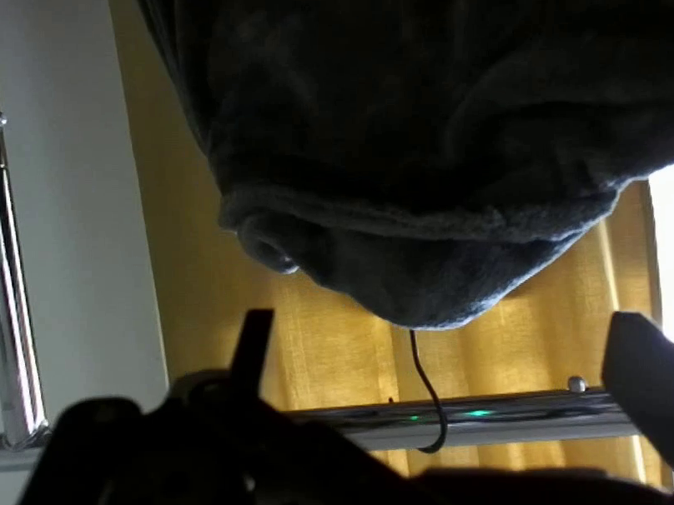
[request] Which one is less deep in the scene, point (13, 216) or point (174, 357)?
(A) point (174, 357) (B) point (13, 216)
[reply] B
